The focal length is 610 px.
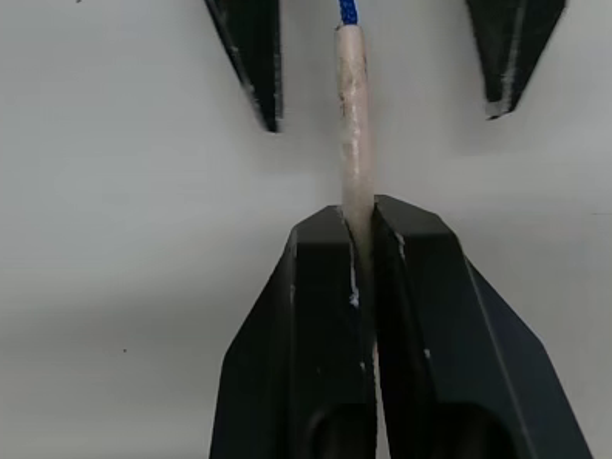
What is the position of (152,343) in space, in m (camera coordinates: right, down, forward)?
(-0.028, 0.021, 0.112)

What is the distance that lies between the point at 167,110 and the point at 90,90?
0.016m

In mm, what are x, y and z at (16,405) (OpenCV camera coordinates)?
(-52, 31, 109)

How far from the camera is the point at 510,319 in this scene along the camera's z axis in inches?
2.77

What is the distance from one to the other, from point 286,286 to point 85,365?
0.056 m

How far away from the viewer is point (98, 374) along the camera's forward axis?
0.364 ft

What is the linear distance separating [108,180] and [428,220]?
0.064 m

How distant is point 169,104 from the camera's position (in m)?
0.119

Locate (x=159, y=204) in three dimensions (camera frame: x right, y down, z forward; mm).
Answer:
(-28, -5, 116)

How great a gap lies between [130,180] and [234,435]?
67 mm

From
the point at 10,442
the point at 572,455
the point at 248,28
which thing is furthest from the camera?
the point at 10,442

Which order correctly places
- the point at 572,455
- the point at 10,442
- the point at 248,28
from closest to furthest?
the point at 572,455
the point at 248,28
the point at 10,442

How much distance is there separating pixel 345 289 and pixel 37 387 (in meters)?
0.069

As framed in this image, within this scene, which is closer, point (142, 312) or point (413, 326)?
point (413, 326)

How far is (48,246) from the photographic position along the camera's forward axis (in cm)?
11.4

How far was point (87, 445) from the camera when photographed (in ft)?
0.359

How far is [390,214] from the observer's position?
8.6 centimetres

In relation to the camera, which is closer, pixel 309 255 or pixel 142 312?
pixel 309 255

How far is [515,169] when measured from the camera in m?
0.121

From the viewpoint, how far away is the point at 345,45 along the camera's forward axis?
110mm

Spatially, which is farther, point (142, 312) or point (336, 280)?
point (142, 312)

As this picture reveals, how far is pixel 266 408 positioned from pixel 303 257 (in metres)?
0.019

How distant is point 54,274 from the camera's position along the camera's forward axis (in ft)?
0.371
